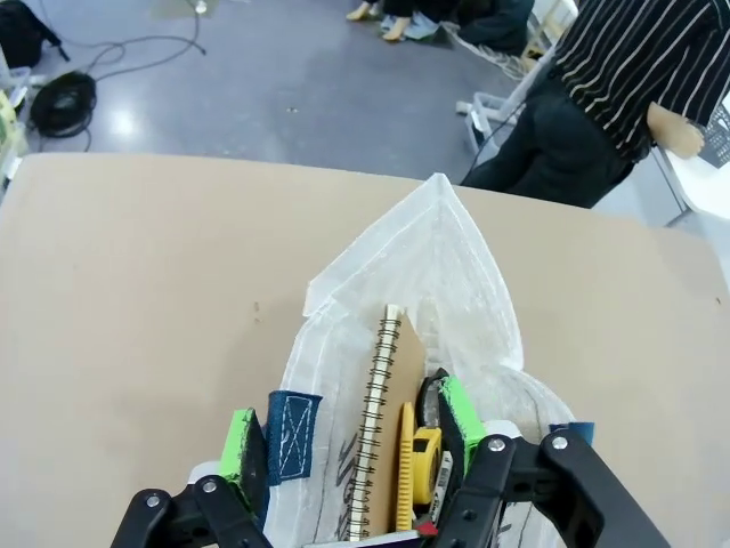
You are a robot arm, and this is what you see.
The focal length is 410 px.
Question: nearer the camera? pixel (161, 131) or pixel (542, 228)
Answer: pixel (542, 228)

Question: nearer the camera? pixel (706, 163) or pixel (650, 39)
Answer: pixel (650, 39)

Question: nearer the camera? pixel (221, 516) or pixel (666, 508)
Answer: pixel (221, 516)

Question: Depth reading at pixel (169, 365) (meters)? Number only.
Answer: 0.325

